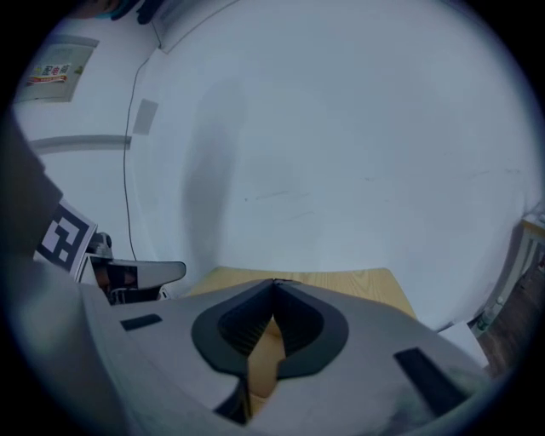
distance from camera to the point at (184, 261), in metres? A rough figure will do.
0.58 m
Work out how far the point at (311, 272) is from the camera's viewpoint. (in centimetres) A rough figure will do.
36 cm
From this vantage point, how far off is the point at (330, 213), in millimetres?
301 mm
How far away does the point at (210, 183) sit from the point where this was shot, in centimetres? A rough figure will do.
40 cm
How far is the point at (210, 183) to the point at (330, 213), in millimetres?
380 mm
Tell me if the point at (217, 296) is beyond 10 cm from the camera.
No
